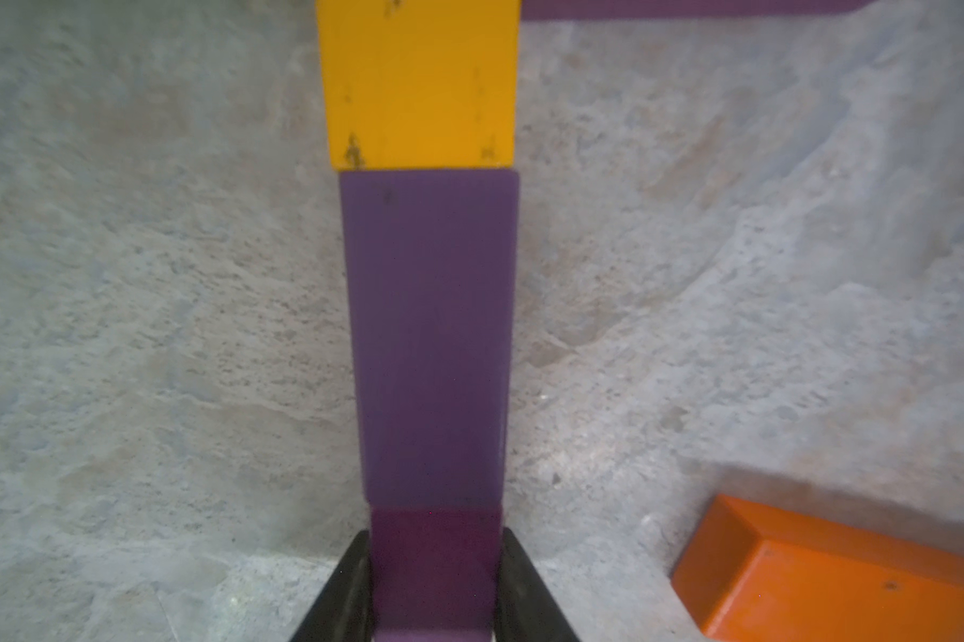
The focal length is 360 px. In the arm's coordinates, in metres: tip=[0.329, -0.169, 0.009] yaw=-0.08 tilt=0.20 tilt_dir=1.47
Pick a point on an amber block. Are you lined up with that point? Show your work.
Amber block: pixel (781, 576)
Going straight down, the gripper lands at: (436, 540)
Offset right in the picture ≈ 0.077 m
Offset up in the picture ≈ 0.004 m
Picture right, in the arm's axes = (cos(yaw), sin(yaw)) = (cos(-0.08), sin(-0.08)) = (0.997, -0.080)
Picture up, in the arm's axes = (-sin(yaw), cos(yaw)) = (0.080, 0.997)
Move = offset right · picture right + offset up · picture up = 0.077 · (0.997, -0.080) + 0.004 · (0.080, 0.997) = (0.077, -0.002) m
New position = tip + move = (0.329, -0.169) + (0.077, -0.002) = (0.406, -0.171) m
Distance to move = √(0.077² + (-0.002)²) = 0.077 m
Lined up (within 0.02 m)? 0.077 ≥ 0.02, so no
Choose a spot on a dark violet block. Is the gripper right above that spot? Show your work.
Dark violet block: pixel (435, 549)
Going straight down, the gripper lands at: (436, 540)
Offset right in the picture ≈ 0.000 m
Offset up in the picture ≈ 0.013 m, ignoring height (the point only appears below the landing spot because of the viewpoint)
Picture right, in the arm's axes = (cos(yaw), sin(yaw)) = (cos(-0.08), sin(-0.08)) = (0.997, -0.080)
Picture up, in the arm's axes = (-sin(yaw), cos(yaw)) = (0.080, 0.997)
Move = offset right · picture right + offset up · picture up = 0.000 · (0.997, -0.080) + 0.013 · (0.080, 0.997) = (0.001, 0.013) m
New position = tip + move = (0.329, -0.169) + (0.001, 0.013) = (0.330, -0.156) m
Distance to move = √(0.001² + 0.013²) = 0.013 m
Lined up (within 0.02 m)? 0.013 < 0.02, so yes
